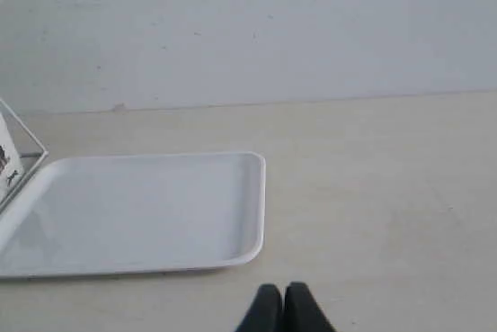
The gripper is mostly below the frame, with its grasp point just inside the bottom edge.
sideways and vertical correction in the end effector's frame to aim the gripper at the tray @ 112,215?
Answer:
Left 168 millimeters, then down 99 millimeters.
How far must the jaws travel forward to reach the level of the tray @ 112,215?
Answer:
308 millimeters.
